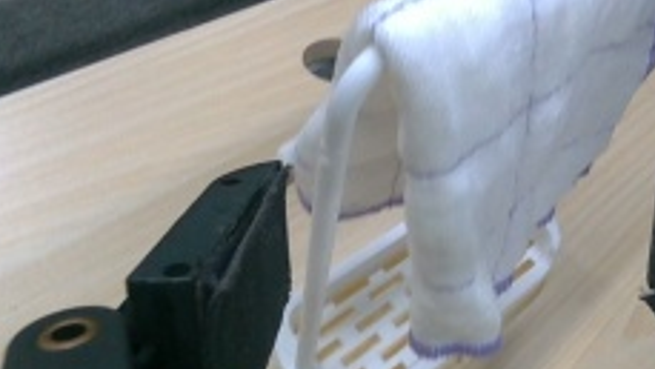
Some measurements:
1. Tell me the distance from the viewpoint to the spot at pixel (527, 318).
316 mm
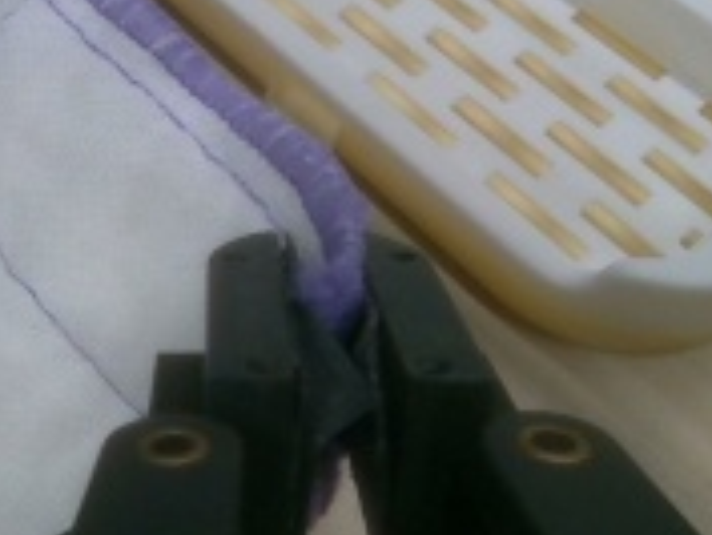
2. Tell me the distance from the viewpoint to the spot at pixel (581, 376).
165 mm
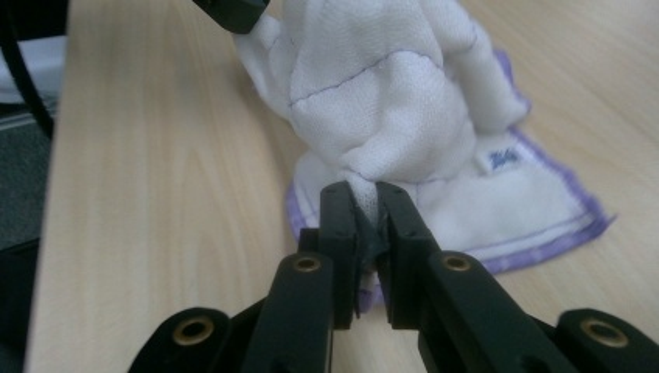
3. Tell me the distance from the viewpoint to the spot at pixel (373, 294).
112 mm
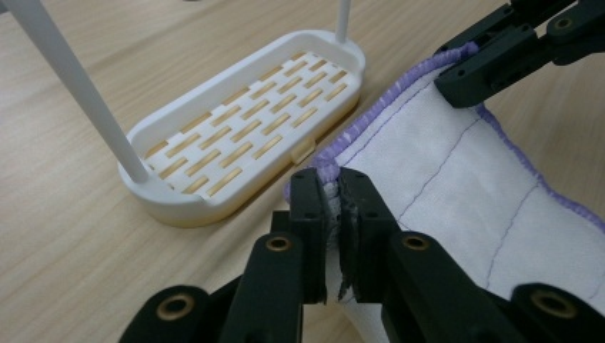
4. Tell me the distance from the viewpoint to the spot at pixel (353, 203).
81 mm
